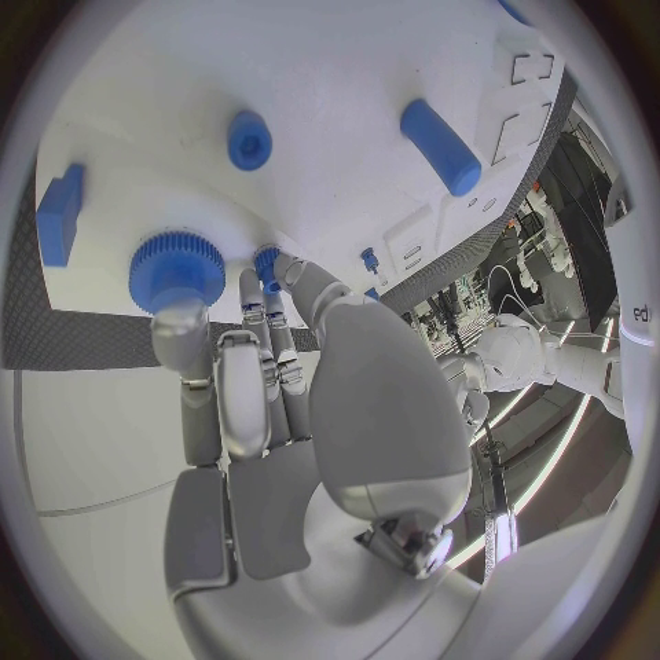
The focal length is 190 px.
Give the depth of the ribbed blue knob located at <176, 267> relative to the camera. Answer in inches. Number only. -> 3
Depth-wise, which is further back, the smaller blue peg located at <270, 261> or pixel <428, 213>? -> pixel <428, 213>
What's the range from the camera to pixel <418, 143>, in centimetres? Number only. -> 6
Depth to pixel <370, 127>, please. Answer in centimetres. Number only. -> 6
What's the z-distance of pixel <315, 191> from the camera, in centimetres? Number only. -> 9
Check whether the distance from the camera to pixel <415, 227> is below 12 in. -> Yes
